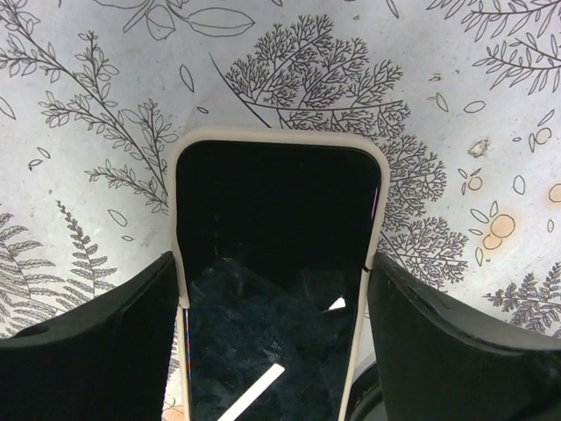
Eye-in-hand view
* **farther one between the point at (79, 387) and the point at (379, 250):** the point at (379, 250)
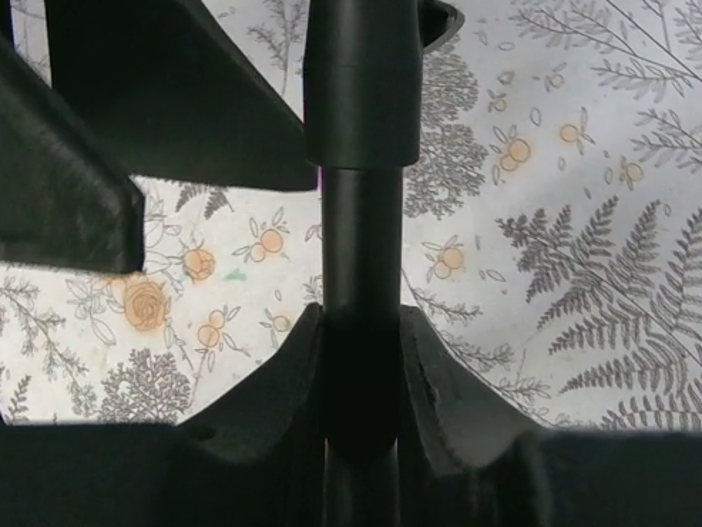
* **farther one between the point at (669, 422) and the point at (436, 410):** the point at (669, 422)
